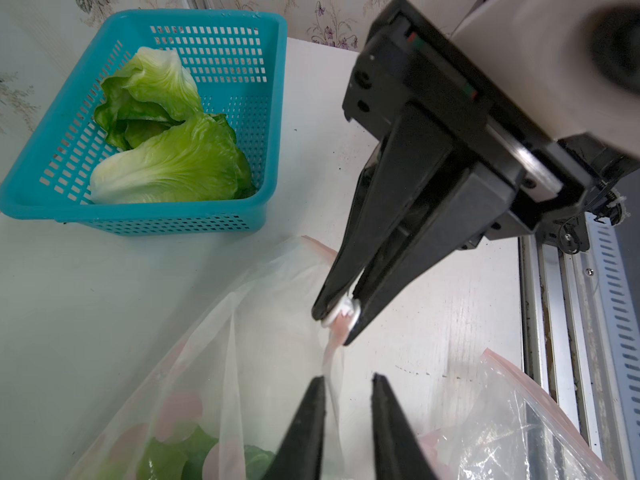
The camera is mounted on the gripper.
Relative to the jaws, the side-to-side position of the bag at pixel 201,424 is 14.9 centimeters left.
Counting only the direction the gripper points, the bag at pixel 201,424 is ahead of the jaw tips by 9.8 centimeters.
